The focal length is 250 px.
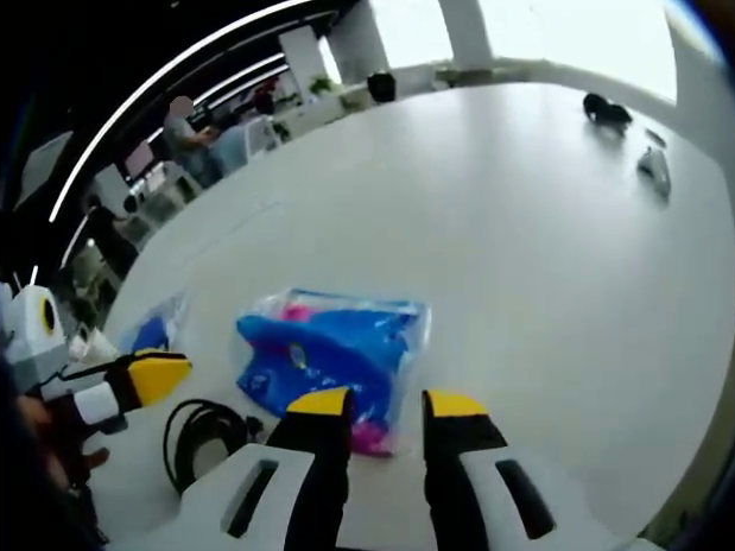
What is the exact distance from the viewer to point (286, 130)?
99.04 inches

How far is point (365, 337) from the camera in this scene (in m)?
0.145

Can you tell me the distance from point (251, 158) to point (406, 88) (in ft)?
4.811

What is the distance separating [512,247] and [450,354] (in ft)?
0.367

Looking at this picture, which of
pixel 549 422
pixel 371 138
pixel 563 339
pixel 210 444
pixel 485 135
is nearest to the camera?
pixel 549 422

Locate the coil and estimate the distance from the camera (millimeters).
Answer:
(213, 406), 159 millimeters

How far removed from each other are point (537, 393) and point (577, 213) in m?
0.199

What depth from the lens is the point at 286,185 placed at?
17.91 inches

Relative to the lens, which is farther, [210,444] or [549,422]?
[210,444]

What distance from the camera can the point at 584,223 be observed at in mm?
179

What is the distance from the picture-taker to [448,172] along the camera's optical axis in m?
0.306

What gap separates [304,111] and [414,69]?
4.636 feet

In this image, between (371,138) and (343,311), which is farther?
(371,138)

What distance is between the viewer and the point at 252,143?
173.0 centimetres

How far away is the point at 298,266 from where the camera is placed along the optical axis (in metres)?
0.263

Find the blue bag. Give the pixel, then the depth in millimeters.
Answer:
(330, 347), 150 millimeters

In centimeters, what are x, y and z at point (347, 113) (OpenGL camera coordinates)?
(-40.2, 289.3, -381.5)

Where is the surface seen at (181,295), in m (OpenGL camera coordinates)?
(-0.268, -0.026, -0.288)

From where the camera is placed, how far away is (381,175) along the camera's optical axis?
1.162 ft
